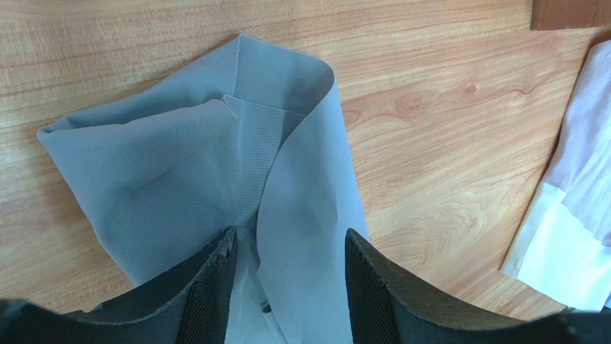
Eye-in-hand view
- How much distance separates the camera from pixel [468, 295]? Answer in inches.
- 10.8 in
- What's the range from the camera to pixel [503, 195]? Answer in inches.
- 10.4 in
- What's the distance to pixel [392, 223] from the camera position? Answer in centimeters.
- 20.6 cm
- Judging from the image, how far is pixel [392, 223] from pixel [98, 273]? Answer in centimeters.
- 14.5 cm
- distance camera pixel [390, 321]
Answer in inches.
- 3.1 in
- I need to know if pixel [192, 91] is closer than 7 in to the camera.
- Yes
